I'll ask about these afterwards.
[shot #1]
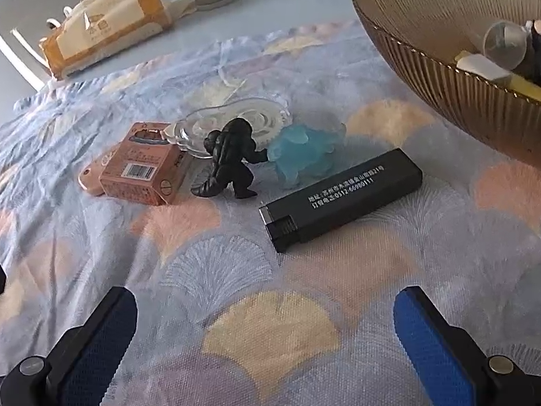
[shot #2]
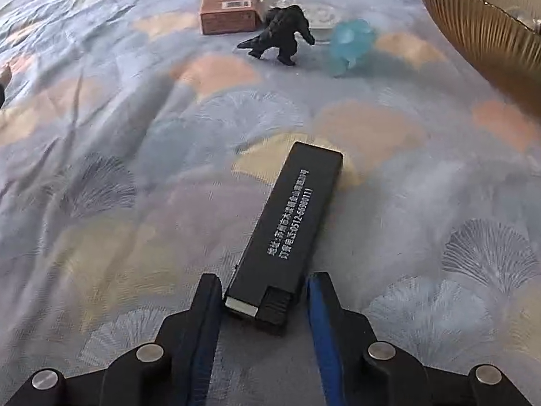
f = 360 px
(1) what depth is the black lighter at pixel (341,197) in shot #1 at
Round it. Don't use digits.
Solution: sixteen centimetres
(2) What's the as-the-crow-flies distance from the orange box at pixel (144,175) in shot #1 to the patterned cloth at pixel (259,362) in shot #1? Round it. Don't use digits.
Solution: thirteen centimetres
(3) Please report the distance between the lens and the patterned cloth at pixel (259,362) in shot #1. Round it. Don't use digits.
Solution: thirteen centimetres
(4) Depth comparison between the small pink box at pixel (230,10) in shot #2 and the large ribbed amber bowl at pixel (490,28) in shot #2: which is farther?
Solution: the small pink box
